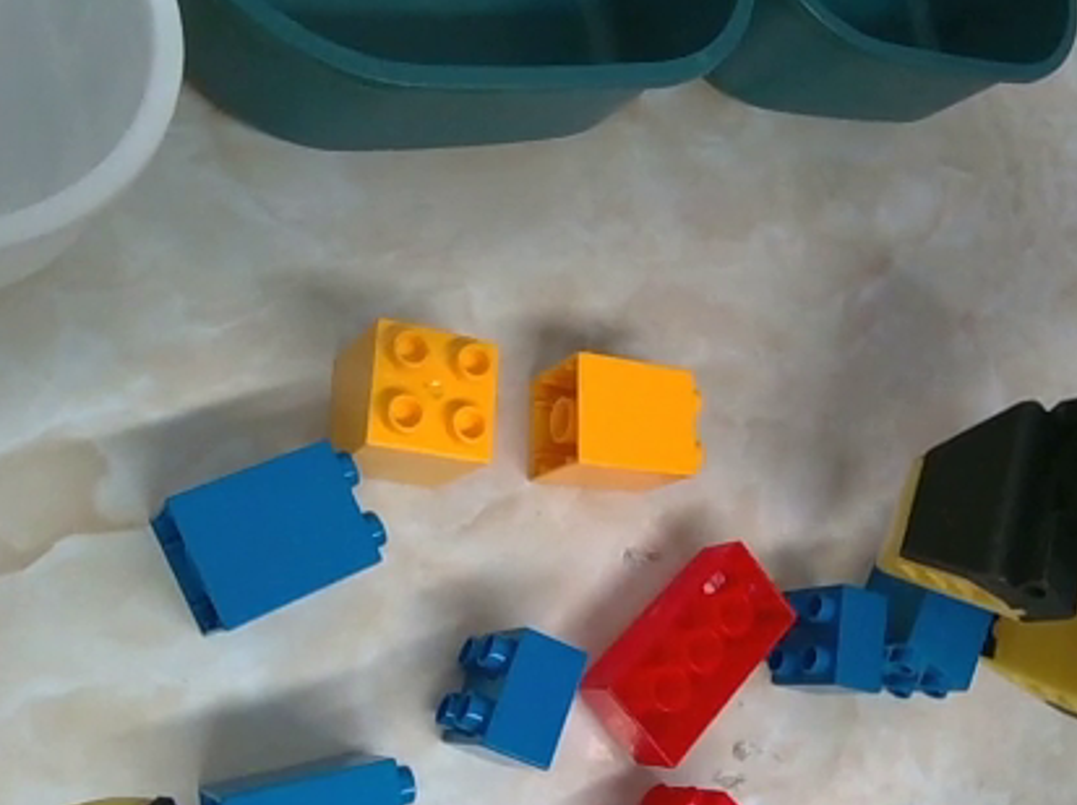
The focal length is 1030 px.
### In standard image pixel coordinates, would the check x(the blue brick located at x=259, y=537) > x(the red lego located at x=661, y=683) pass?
no

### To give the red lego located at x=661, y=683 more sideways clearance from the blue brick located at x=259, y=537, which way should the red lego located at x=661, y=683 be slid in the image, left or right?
right

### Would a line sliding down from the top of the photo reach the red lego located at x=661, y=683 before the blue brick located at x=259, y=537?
no

